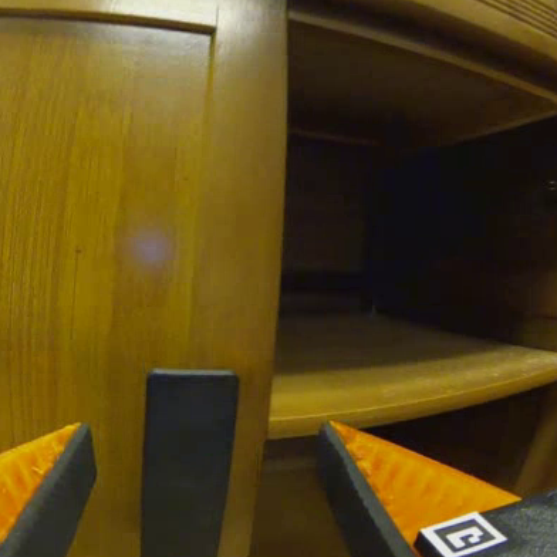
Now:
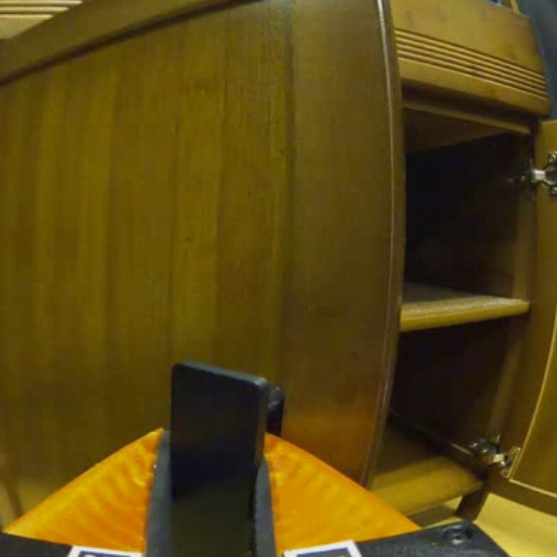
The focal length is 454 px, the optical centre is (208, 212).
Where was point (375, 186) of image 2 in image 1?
moved
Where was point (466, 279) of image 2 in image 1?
[494, 324]
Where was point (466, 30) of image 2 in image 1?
out of view
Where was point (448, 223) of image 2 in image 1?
[467, 245]
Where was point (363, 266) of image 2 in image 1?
moved
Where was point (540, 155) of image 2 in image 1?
out of view
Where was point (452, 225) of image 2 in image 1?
[473, 247]
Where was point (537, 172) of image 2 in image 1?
out of view
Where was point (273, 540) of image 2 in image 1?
on the gripper
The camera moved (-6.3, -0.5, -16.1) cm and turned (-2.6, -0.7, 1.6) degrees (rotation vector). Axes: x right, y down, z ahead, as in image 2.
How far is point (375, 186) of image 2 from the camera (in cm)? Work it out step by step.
In image 1: it moved, so can't triangulate
Estimated depth ≈ 12.1 cm
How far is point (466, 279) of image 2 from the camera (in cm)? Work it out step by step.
In image 1: (494, 324)
Lens distortion: too large to triangulate
Estimated depth ≈ 51.1 cm
